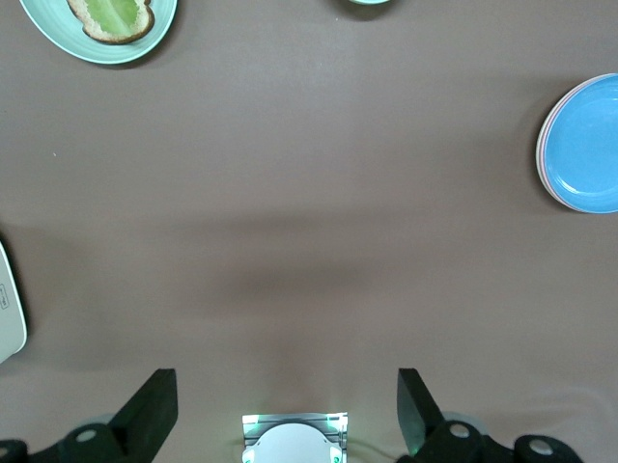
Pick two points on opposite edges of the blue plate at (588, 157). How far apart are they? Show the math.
Physical size ~ 18.3 cm
Edges: (576, 87), (576, 210)
Size in pixels = 210 - 87 = 123 px
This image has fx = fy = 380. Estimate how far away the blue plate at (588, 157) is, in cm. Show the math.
Depth = focal length * physical size / size in pixels = 380 * 18.3 / 123 = 56.5 cm
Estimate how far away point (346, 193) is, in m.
0.575
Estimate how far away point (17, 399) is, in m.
0.653
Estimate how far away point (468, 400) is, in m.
0.697
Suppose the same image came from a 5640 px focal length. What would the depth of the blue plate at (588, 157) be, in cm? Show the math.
Depth = focal length * physical size / size in pixels = 5640 * 18.3 / 123 = 839.1 cm
